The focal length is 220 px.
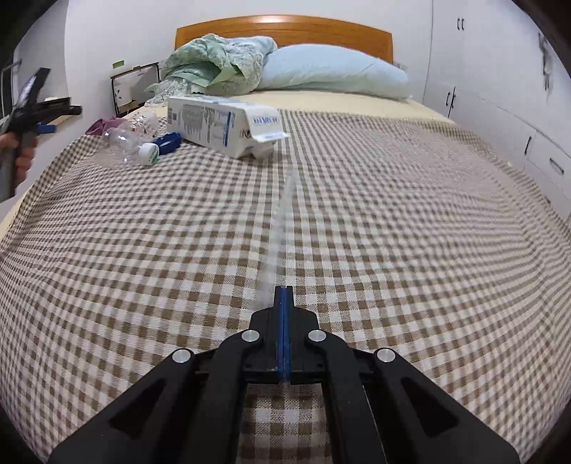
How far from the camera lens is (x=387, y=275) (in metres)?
0.15

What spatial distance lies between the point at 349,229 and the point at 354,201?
46mm

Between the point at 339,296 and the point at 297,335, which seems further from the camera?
the point at 339,296

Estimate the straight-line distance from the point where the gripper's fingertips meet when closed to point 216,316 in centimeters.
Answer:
4.3

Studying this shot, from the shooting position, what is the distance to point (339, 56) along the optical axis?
84.4cm

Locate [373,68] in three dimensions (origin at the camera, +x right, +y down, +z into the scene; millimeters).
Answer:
(472, -881, 823)

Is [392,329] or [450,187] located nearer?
[392,329]

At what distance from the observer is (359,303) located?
0.426 feet

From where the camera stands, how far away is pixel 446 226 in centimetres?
19.1

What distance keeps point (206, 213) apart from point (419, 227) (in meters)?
0.20

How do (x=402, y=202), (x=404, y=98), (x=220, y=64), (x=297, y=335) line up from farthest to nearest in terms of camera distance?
(x=404, y=98) → (x=220, y=64) → (x=402, y=202) → (x=297, y=335)

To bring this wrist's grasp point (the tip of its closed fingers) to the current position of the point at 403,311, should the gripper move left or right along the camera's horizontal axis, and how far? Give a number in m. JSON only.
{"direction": "right", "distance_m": 0.079}

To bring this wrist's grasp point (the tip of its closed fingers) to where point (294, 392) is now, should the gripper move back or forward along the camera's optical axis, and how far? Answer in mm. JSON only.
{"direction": "back", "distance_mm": 39}

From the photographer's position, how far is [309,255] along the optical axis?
159mm

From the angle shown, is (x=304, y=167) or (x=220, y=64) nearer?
(x=304, y=167)

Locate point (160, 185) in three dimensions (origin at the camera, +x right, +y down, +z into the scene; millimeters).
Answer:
(-144, -61, 226)

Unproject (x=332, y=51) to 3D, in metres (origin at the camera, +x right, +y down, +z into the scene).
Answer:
(0.268, -1.022, 0.867)

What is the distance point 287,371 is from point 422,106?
1.46m

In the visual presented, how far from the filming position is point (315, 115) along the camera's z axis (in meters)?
0.48

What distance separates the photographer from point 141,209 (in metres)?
0.19

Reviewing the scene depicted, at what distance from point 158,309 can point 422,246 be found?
0.699ft

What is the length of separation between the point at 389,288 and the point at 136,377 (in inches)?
6.73

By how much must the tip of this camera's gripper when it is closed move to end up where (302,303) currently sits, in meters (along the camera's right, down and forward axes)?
(0.010, 0.004, 0.000)

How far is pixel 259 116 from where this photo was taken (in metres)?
0.25

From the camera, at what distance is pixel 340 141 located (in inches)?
13.46

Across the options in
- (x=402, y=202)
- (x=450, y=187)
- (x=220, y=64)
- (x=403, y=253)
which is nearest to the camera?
(x=403, y=253)

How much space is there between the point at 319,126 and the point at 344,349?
17.23 inches
